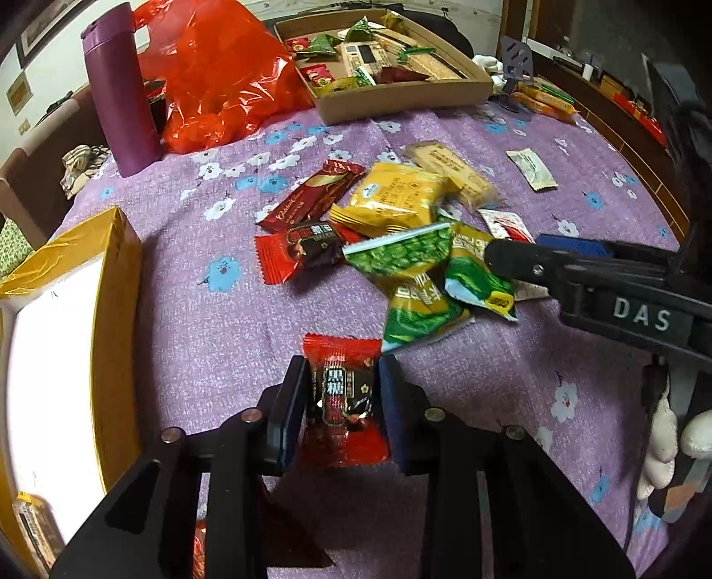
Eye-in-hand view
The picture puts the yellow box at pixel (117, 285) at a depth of twelve centimetres.
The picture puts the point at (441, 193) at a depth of fifteen centimetres.
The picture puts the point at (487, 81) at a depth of twenty centimetres.
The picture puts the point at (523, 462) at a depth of five centimetres.
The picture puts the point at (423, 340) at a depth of thirteen centimetres.
